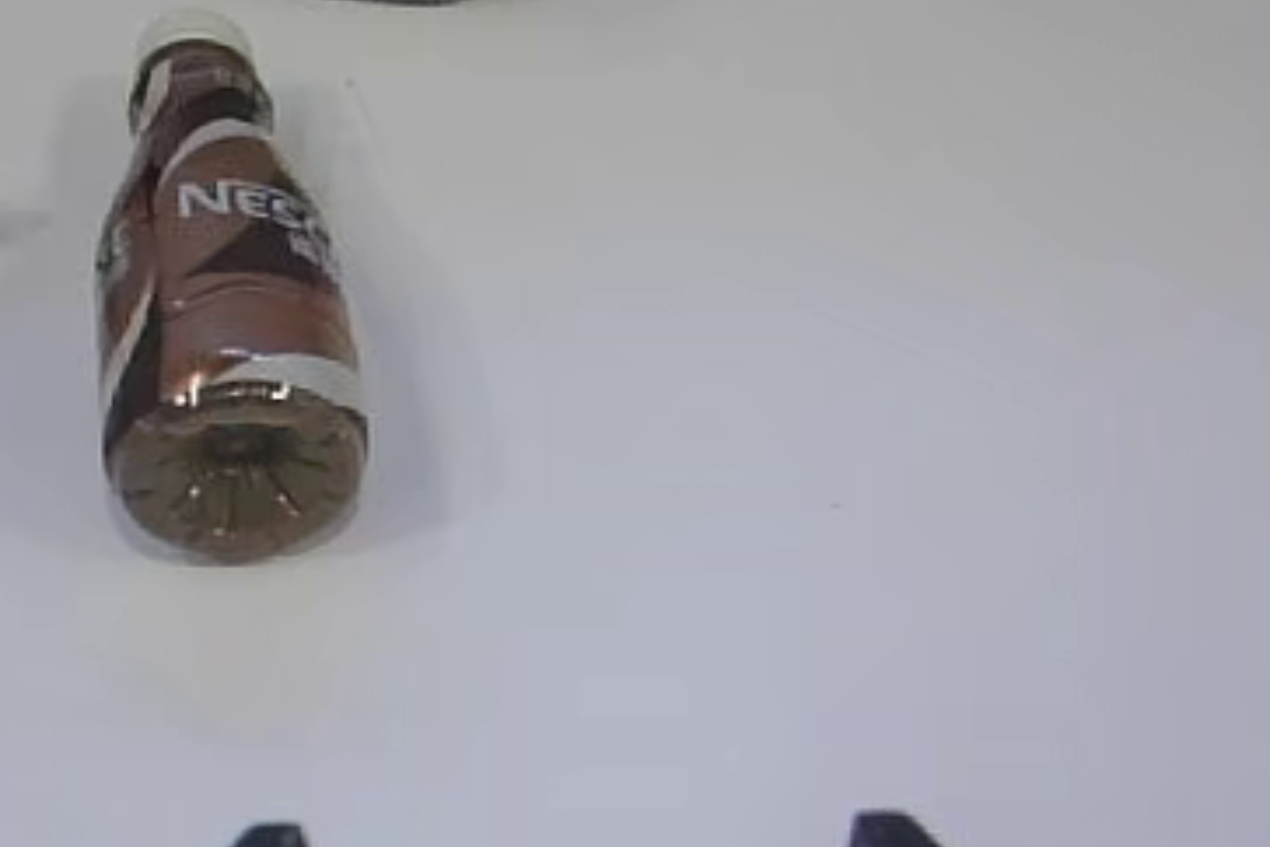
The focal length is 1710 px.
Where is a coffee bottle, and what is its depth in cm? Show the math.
Position in the image: (232, 362)
Endpoints: (98, 294), (336, 282)
Size in pixels = sqrt((336 - 98)**2 + (294 - 282)**2) = 238 px
Physical size ~ 5.4 cm
Depth = focal length * physical size / size in pixels = 1710 * 5.4 / 238 = 38.8 cm
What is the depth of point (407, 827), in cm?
36.3
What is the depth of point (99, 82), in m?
0.508
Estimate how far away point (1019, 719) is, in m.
0.389
